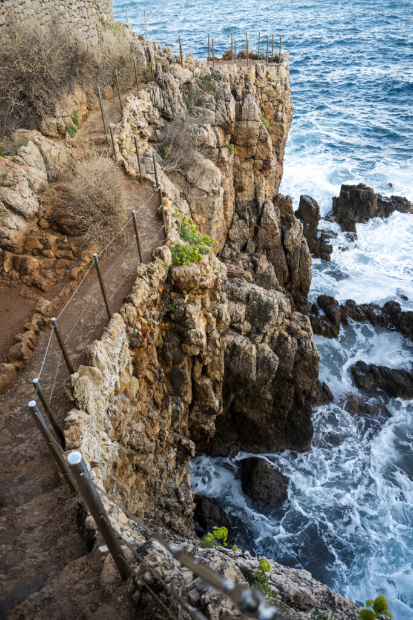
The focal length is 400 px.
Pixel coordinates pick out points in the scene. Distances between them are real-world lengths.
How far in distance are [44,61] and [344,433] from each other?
15.0 meters

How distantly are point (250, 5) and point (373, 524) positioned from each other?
239 feet

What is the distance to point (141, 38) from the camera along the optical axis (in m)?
18.6

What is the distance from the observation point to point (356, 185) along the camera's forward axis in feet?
81.9

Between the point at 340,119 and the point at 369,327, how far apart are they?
2400 cm

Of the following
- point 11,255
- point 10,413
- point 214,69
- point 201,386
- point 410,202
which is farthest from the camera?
point 410,202

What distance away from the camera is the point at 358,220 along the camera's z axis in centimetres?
2456

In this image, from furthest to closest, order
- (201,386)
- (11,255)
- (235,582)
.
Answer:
(201,386), (11,255), (235,582)

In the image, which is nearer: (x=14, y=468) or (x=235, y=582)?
(x=235, y=582)

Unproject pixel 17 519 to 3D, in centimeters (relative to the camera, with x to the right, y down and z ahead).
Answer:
(-217, 241, 463)

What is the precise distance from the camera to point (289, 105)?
19141 mm

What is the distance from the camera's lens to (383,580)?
10.4 m

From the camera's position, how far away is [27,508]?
15.6 ft

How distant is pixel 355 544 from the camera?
11281 mm

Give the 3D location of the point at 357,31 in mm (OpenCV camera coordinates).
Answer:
(17903, -32971, 47812)

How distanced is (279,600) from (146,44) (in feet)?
62.6

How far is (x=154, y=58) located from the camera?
50.3 ft

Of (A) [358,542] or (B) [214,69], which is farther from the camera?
(B) [214,69]

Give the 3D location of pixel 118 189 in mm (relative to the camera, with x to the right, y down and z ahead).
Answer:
(-2004, -2735, 9180)

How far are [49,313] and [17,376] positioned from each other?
1.44 m

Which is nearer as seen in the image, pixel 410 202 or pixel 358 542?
pixel 358 542

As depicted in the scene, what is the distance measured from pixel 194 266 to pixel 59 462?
15.8 ft

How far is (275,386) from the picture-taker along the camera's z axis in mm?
13234
